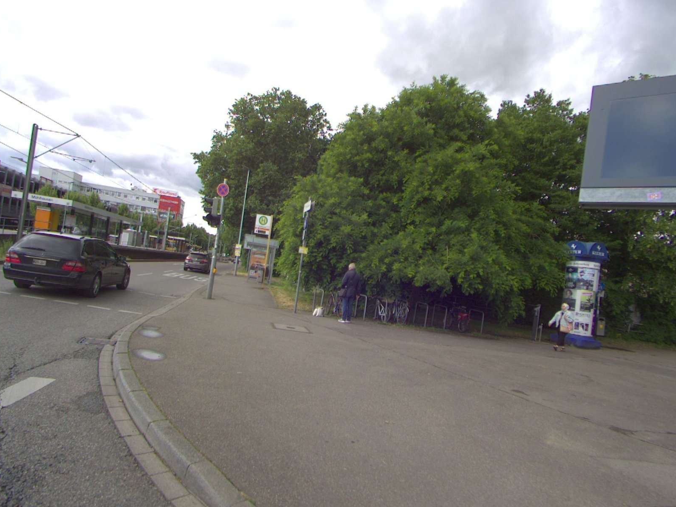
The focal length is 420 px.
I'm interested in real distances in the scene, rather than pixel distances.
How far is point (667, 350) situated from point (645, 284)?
12.4 feet

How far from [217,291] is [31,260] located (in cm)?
752

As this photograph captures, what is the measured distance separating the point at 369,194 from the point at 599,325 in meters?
13.1

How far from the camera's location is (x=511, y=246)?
16.4 metres

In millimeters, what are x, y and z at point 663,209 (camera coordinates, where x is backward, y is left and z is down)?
(-4500, -3384, -441)

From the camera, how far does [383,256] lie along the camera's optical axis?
1443 cm

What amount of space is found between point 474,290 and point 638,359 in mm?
6959

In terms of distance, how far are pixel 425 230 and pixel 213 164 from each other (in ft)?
120

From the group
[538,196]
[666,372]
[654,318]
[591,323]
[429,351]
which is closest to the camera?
[429,351]

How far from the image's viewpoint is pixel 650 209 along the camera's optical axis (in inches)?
181

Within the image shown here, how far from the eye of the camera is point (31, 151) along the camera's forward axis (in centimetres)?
2421

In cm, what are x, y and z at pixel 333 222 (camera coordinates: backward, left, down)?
(-1564, 18, -113)

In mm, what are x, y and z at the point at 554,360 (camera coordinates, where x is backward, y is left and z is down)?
(-11286, -5768, 2750)

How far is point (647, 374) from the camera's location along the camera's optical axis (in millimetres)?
11405

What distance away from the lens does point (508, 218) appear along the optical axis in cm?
1528

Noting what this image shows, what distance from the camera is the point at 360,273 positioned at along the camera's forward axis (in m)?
14.4

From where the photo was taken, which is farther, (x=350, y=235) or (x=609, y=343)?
(x=609, y=343)

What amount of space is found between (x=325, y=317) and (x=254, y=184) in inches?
1304

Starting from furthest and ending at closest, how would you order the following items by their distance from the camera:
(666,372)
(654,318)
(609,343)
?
(654,318), (609,343), (666,372)

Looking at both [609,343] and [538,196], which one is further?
[538,196]

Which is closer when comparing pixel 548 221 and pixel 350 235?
pixel 350 235

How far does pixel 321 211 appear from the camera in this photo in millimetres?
15572

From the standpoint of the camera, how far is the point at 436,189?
15.3m
